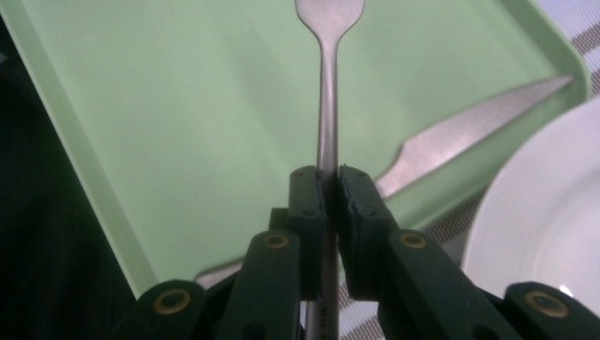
Estimate depth: the knife @ (480, 121). Give it in mm.
Answer:
171 mm
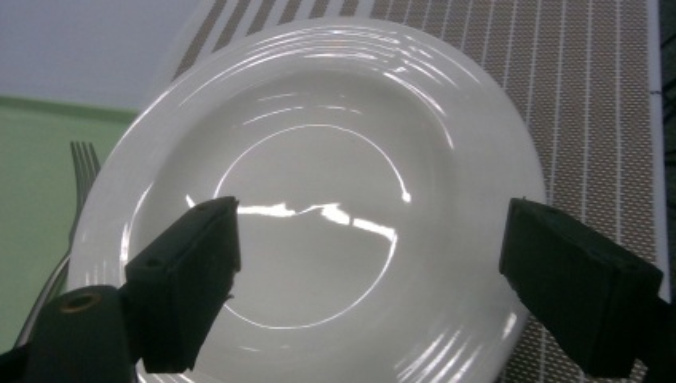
Estimate depth: the white plate @ (319, 209). Give it in mm.
Answer:
172 mm
